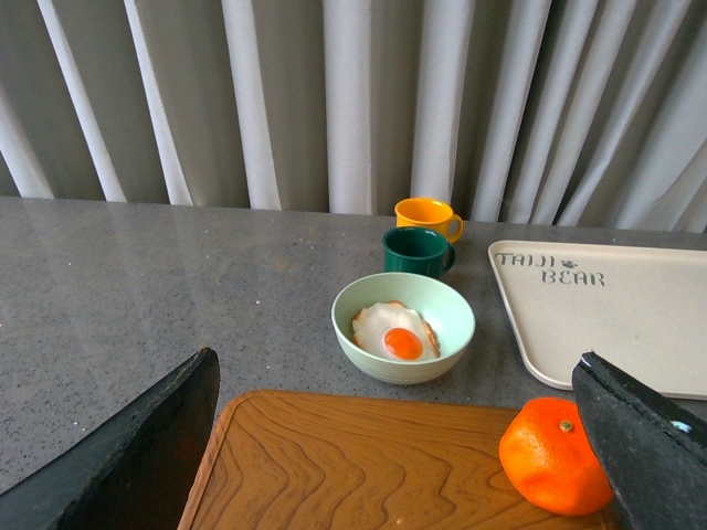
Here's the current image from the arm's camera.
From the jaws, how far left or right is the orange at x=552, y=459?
Right: 11.5 cm.
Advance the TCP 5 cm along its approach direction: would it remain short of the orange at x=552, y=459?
Yes.
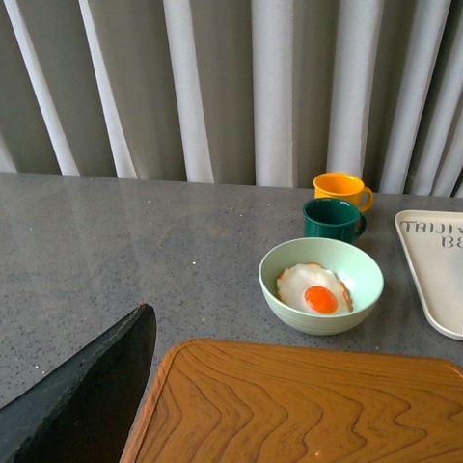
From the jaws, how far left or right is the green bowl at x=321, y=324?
Right: 3.8 cm.
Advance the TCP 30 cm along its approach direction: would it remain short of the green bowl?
No.
